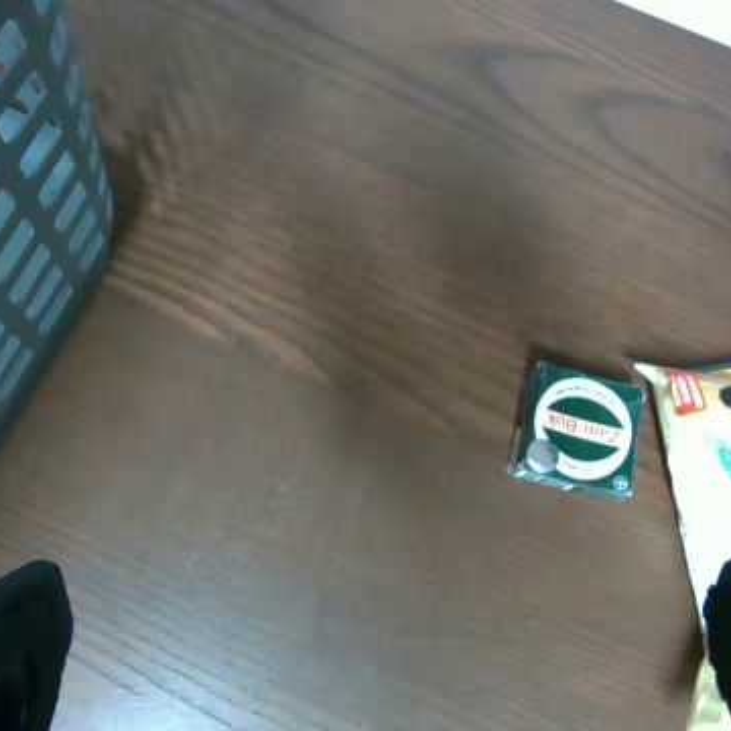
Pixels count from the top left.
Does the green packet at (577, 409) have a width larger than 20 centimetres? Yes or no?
no
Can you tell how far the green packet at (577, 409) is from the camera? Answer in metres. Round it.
0.36
